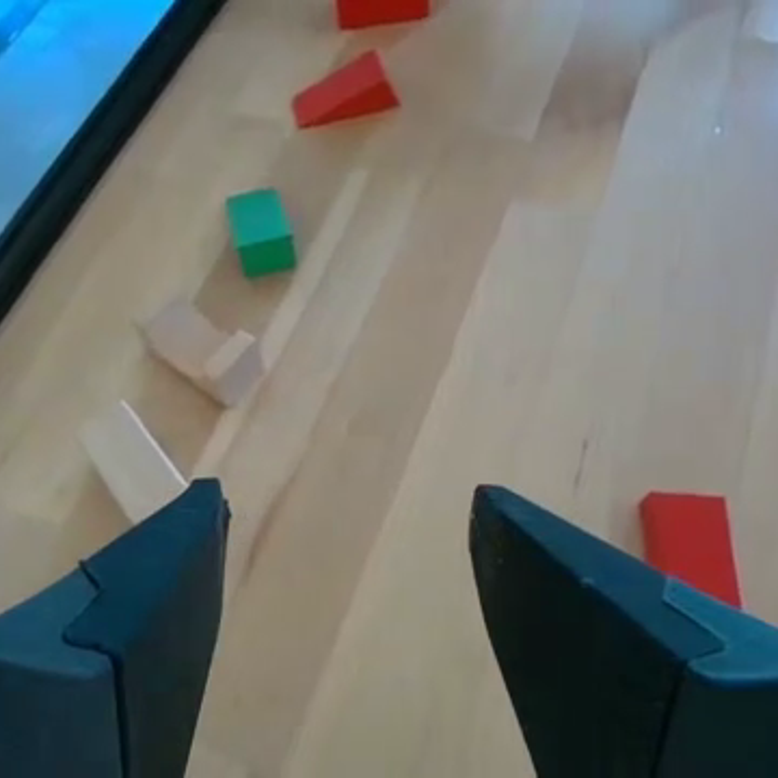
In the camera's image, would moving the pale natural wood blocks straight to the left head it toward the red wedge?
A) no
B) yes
A
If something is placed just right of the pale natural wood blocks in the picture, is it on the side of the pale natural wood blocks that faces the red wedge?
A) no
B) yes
B
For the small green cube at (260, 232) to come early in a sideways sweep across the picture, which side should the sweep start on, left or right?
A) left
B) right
A
